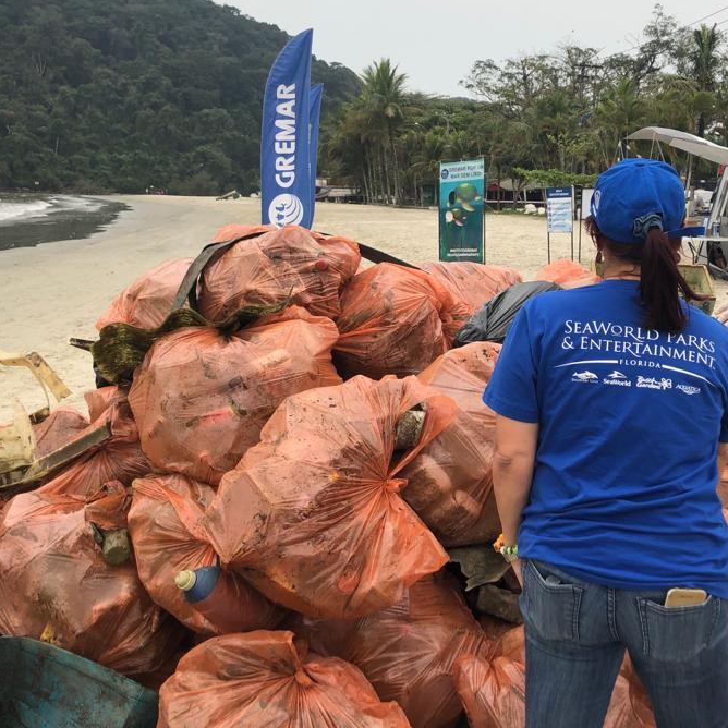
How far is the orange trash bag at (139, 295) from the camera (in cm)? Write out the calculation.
Edges: (98, 330), (174, 260)
True size ≈ 42.0 cm
Size in pixels = √((174 - 98)² + (330 - 260)²) = 103 px
Focal length ≈ 730 px
Distance from the camera = focal length × true size / size in pixels = 730 × 42.0 / 103 = 297.7 cm
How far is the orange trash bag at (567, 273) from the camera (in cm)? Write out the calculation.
Edges: (544, 266), (595, 283)
True size ≈ 30.7 cm
Size in pixels = √((595 - 544)² + (283 - 266)²) = 54 px
Distance from the camera = focal length × true size / size in pixels = 730 × 30.7 / 54 = 415.0 cm
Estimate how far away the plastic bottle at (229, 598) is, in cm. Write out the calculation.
Edges: (185, 568), (267, 629)
True size ≈ 24.8 cm
Size in pixels = √((267 - 185)² + (629 - 568)²) = 102 px
Distance from the camera = focal length × true size / size in pixels = 730 × 24.8 / 102 = 177.5 cm
